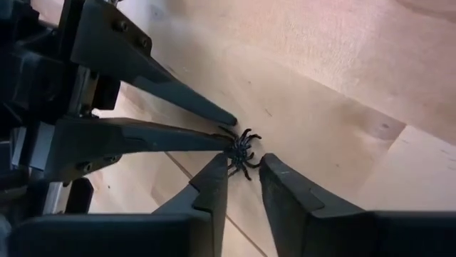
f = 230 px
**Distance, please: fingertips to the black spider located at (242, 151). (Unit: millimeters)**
8 millimeters

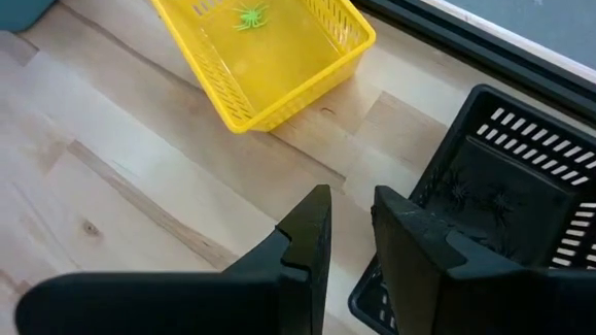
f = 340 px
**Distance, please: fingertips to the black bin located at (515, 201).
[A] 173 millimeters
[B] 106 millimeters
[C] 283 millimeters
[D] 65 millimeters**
A

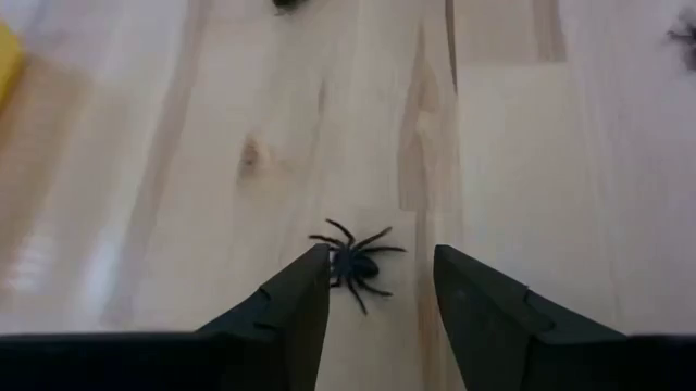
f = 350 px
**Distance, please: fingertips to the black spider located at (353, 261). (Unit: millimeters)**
16 millimeters

